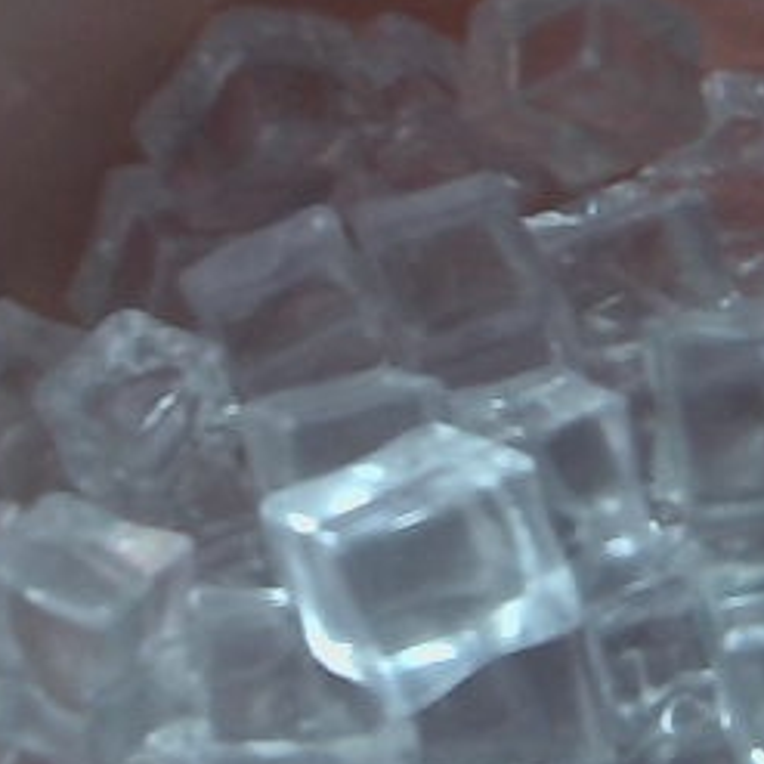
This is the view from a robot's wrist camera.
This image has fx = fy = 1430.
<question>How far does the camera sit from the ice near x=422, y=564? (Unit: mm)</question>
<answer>152 mm</answer>
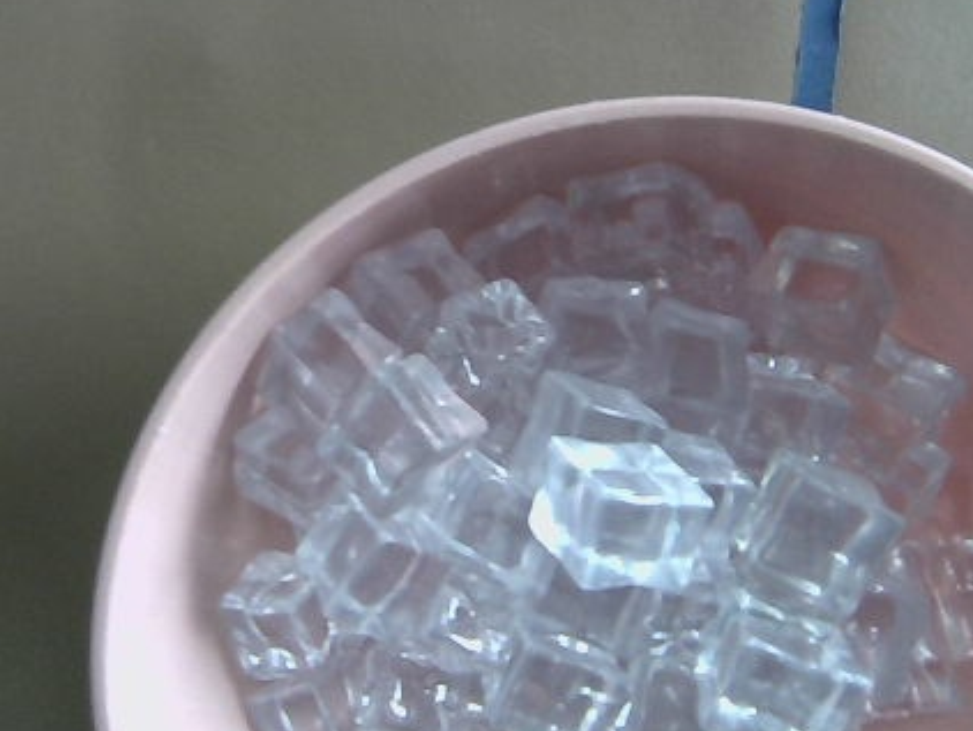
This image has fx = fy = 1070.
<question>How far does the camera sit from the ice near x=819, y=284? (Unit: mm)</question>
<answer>230 mm</answer>
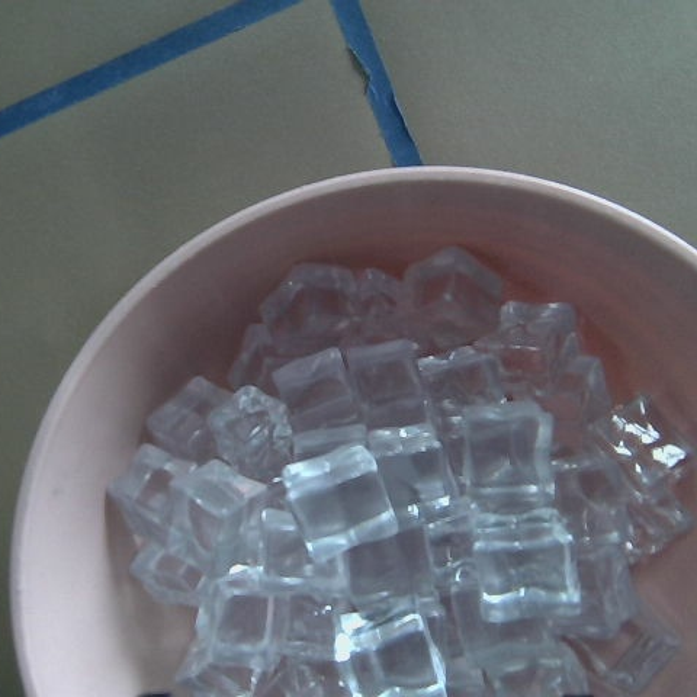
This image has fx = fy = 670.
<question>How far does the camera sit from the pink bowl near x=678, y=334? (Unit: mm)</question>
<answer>177 mm</answer>
